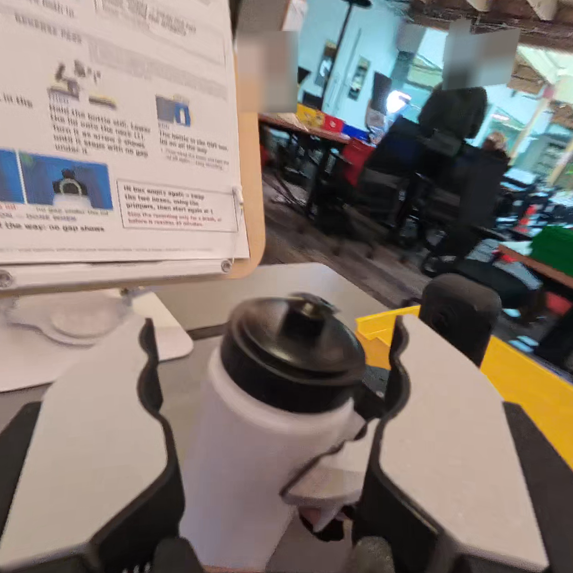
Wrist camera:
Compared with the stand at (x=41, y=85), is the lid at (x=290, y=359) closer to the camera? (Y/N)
Y
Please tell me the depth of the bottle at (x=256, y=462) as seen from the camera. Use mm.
156
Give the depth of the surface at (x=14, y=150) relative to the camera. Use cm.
28.3
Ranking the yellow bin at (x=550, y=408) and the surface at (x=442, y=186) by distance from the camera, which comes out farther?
surface at (x=442, y=186)
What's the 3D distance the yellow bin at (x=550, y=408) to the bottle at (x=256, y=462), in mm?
483
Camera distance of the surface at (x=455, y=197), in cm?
341.0
